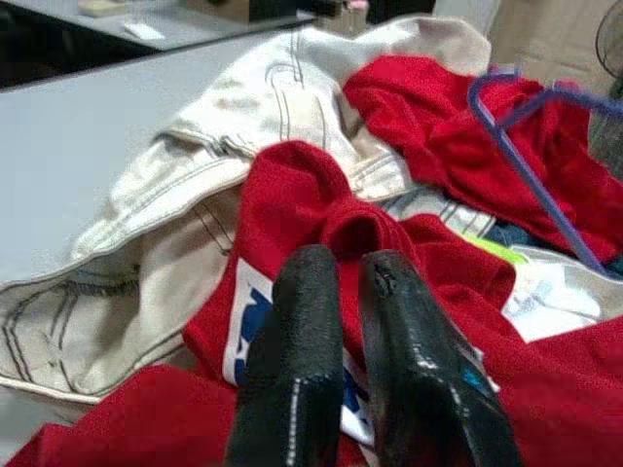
Operator: closest to cam between the spot at pixel [288, 107] and the spot at pixel [339, 233]?
Robot: The spot at pixel [339, 233] is closer to the camera.
Operator: Depth to the spot at pixel [280, 191], please. (in inches)
Robot: 6.8 inches.
Operator: Quick one: depth of the spot at pixel [209, 333]? (in inches)
Robot: Looks like 6.4 inches.
